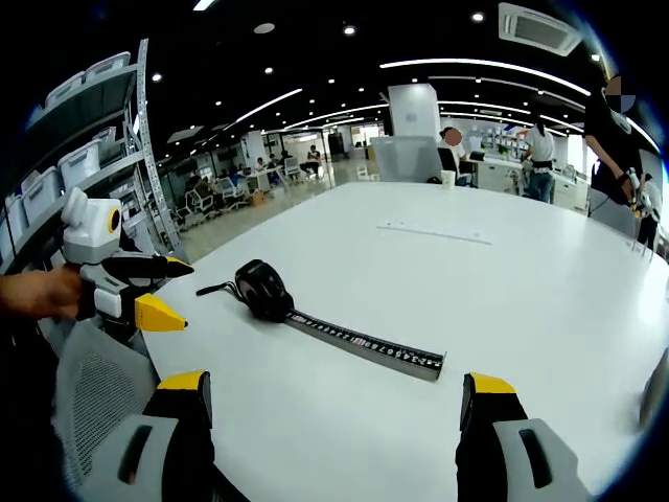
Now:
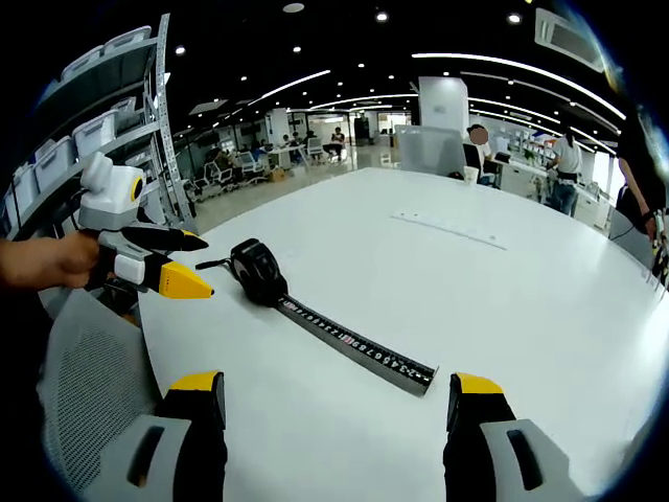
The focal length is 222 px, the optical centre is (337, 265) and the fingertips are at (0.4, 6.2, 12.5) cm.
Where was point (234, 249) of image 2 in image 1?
[239, 271]
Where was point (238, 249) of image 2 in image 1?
[244, 270]
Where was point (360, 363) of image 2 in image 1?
[373, 360]
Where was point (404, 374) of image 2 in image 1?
[416, 364]
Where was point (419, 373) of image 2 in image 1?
[430, 361]
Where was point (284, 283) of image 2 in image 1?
[290, 299]
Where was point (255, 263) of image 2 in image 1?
[262, 281]
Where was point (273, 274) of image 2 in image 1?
[280, 291]
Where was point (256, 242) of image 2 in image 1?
[260, 262]
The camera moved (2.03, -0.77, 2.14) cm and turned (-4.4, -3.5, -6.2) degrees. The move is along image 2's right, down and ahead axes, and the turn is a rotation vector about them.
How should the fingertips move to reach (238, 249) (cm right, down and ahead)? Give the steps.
Same point in image 1: (244, 270)
Lens distortion: small
Corrected for the turn = (244, 270) rotated by (4.4, 3.5, 6.2) degrees = (260, 244)
Shift in x = 260 - 238 = 22 px
Pixels from centre = 260 - 337 = -77 px
Depth = (focal length * move right - pixels from centre * move ahead) / shift = (222 * 2.03 - (-77) * 2.14) / 22 = (450.66 - (-164.78)) / 22 = 615.44 / 22 = 28.0 cm
Right of the camera: about -13.4 cm
Down from the camera: about -2.2 cm
From the fingertips = (right, down, depth) - fingertips = (-13.4, -2.2, 28.0) - (0.4, 6.2, 12.5) = (-13.8, -8.4, 15.5) cm
If I closed now, would that point be between the fingertips? no
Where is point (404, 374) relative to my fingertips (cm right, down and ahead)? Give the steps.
Same point in image 1: (416, 364)
Lens distortion: large, but it mostly cancels out here
Corrected for the turn = (416, 364) rotated by (4.4, 3.5, 6.2) degrees = (419, 355)
Shift in y = 355 - 374 = -19 px
Pixels from centre = 355 - 265 = 90 px
Depth = (focal length * move down - pixels from centre * move ahead) / shift = (222 * (-0.77) - 90 * 2.14) / (-19) = (-170.94 - 192.6) / (-19) = -363.54 / (-19) = 19.1 cm
Right of the camera: about 6.5 cm
Down from the camera: about 10.6 cm
From the fingertips = (right, down, depth) - fingertips = (6.5, 10.6, 19.1) - (0.4, 6.2, 12.5) = (6.1, 4.4, 6.6) cm
If I closed now, would that point be between the fingertips? no
